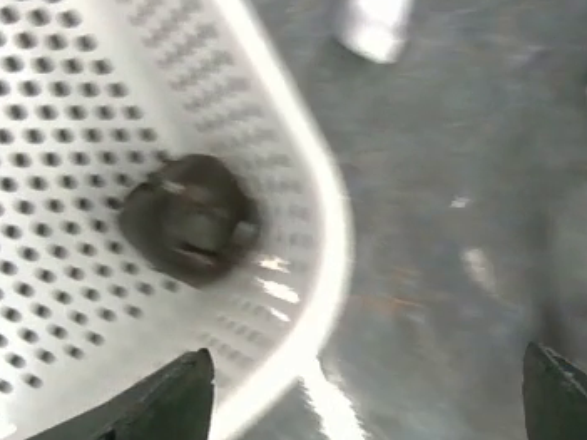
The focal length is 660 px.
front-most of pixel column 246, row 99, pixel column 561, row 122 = pixel column 246, row 99
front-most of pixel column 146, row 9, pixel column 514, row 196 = pixel column 146, row 9
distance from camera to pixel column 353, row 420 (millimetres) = 364
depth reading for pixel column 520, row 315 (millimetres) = 407
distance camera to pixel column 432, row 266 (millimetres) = 385
